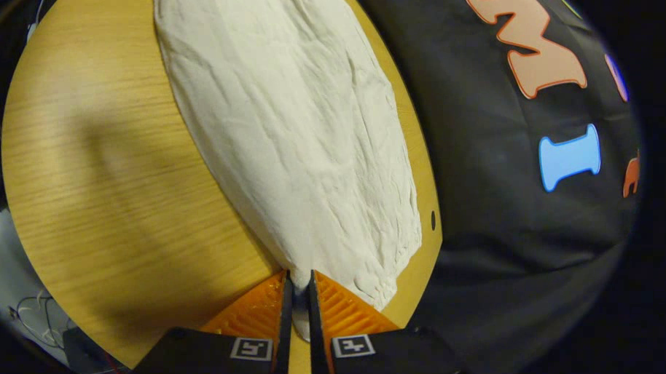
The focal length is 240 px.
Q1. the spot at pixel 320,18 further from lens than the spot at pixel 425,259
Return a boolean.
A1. False

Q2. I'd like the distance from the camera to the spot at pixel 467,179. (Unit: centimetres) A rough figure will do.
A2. About 63cm

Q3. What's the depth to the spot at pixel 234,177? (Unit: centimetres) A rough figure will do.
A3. About 12cm

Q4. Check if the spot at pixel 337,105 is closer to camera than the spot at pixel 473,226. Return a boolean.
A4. True

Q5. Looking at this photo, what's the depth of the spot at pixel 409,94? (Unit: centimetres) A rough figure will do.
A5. About 62cm

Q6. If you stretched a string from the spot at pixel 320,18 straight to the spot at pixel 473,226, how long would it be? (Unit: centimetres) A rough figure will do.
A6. About 76cm

